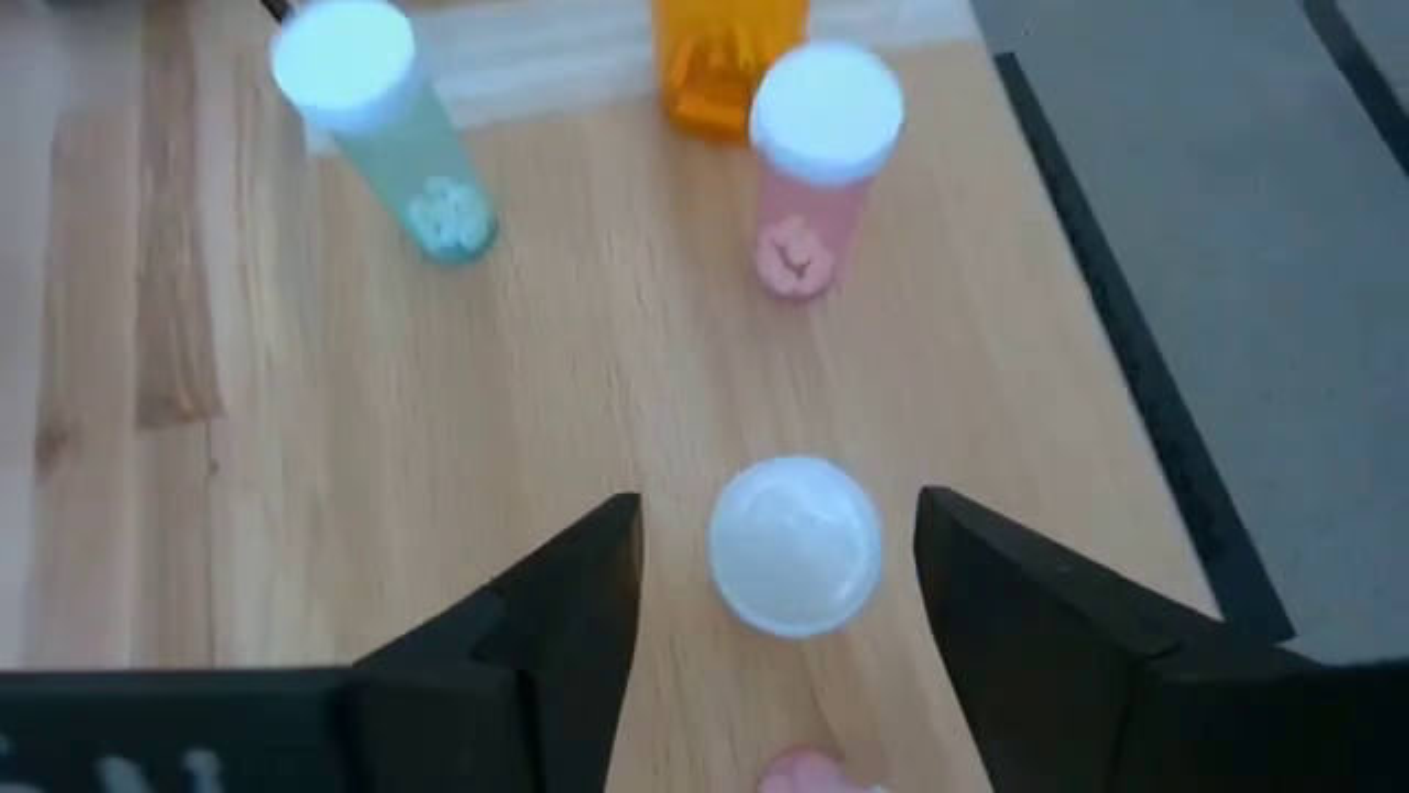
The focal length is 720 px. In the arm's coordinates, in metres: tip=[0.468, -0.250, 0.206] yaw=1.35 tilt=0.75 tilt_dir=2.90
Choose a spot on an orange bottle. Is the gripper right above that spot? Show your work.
Orange bottle: pixel (721, 36)
Spot straight below the gripper: (755, 576)
Gap right in the image ~ -0.008 m
Gap up in the image ~ 0.119 m
Image right, in the arm's axes = (cos(yaw), sin(yaw)) = (cos(1.35), sin(1.35)) = (0.219, 0.976)
Image up, in the arm's axes = (-sin(yaw), cos(yaw)) = (-0.976, 0.219)
Move = gap right * image right + gap up * image up = -0.008 * (0.219, 0.976) + 0.119 * (-0.976, 0.219) = (-0.118, 0.018) m
Goal = tip + move = (0.468, -0.250) + (-0.118, 0.018) = (0.350, -0.232) m
Distance to move = sqrt((-0.118)**2 + 0.018**2) = 0.119 m
Lined up (within 0.02 m)? 0.119 >= 0.02, so no
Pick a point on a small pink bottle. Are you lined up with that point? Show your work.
Small pink bottle: pixel (828, 102)
Spot straight below the gripper: (755, 576)
Gap right in the image ~ 0.010 m
Gap up in the image ~ 0.072 m
Image right, in the arm's axes = (cos(yaw), sin(yaw)) = (cos(1.35), sin(1.35)) = (0.219, 0.976)
Image up, in the arm's axes = (-sin(yaw), cos(yaw)) = (-0.976, 0.219)
Move = gap right * image right + gap up * image up = 0.010 * (0.219, 0.976) + 0.072 * (-0.976, 0.219) = (-0.068, 0.026) m
Goal = tip + move = (0.468, -0.250) + (-0.068, 0.026) = (0.400, -0.224) m
Distance to move = sqrt((-0.068)**2 + 0.026**2) = 0.073 m
Lined up (within 0.02 m)? 0.073 >= 0.02, so no
